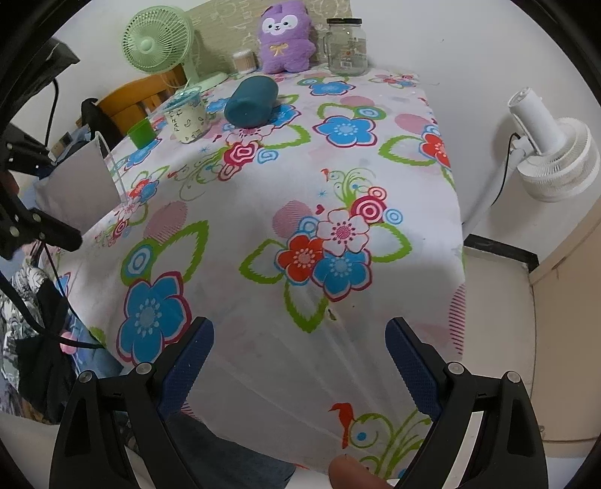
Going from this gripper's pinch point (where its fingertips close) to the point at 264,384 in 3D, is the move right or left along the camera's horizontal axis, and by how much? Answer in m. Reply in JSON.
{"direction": "left", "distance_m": 0.023}

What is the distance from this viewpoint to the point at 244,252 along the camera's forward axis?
18.2cm

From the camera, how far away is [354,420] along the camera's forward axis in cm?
11.1

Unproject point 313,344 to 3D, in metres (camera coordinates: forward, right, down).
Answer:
(0.139, 0.009, 0.055)

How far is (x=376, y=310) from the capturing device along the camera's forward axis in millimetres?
143

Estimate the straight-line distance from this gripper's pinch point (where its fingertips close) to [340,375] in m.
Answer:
0.043

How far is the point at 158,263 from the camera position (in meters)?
0.190

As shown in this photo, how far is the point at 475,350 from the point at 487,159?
0.730m

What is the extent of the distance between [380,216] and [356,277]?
5.9 cm

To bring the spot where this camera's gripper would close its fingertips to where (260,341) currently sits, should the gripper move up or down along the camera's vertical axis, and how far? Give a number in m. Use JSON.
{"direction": "down", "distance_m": 0.019}

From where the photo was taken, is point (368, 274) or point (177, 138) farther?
point (177, 138)

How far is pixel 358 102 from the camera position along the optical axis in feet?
0.968

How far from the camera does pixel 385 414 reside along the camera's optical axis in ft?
0.358

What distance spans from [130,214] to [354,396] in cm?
31.4

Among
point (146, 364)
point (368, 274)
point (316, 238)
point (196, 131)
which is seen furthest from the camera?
point (196, 131)

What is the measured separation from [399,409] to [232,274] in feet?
0.500

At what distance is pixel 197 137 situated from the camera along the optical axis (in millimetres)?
301

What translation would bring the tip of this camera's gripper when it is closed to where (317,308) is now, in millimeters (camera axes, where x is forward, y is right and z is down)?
(21, 11, -2)

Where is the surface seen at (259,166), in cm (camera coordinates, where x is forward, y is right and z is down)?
(23.5, -4.3, -9.8)

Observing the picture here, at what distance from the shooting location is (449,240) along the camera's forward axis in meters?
0.160

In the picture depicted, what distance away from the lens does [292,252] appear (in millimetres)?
175

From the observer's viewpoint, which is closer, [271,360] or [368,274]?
[271,360]

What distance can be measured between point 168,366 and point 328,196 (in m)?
0.177

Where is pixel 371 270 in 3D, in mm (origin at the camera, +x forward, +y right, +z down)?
(158, 51, 10)

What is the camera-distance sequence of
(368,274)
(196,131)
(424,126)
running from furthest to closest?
(196,131) > (424,126) > (368,274)

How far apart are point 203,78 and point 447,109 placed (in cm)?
72.4

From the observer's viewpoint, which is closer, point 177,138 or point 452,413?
point 452,413
